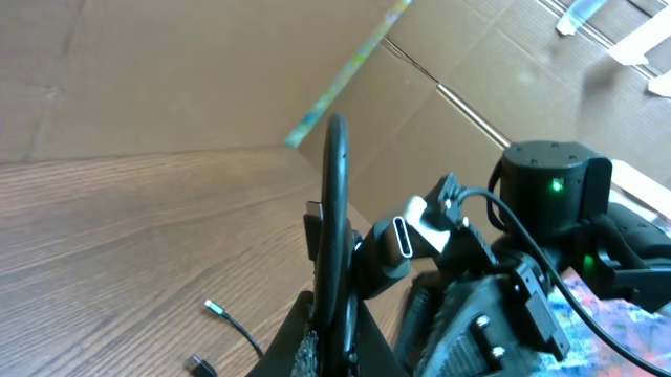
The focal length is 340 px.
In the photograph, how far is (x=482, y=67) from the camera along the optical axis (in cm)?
88.3

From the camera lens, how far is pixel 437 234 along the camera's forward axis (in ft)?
0.78

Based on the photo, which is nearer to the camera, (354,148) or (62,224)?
(62,224)

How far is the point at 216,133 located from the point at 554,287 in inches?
27.11

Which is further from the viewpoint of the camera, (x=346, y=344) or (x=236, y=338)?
(x=236, y=338)

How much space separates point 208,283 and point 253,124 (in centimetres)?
44.7

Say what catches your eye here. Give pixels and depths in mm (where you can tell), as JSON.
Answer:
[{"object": "cardboard", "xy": [158, 84], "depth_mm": 538}, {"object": "cables", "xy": [333, 211]}]

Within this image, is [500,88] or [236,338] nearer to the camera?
[236,338]

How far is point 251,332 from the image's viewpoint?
19.67 inches

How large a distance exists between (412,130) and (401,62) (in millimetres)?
194

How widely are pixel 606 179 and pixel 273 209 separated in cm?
62.4

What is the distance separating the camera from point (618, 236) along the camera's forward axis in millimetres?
258

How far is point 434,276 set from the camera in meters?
0.26

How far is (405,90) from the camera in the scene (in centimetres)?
97.1

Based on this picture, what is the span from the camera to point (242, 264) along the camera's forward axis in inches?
23.12

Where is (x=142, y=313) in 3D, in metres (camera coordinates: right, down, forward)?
(-0.240, 0.154, 0.417)

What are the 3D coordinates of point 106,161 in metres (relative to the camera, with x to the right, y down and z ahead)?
(-0.379, -0.045, 0.556)

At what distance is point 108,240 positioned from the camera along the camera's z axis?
0.46 metres
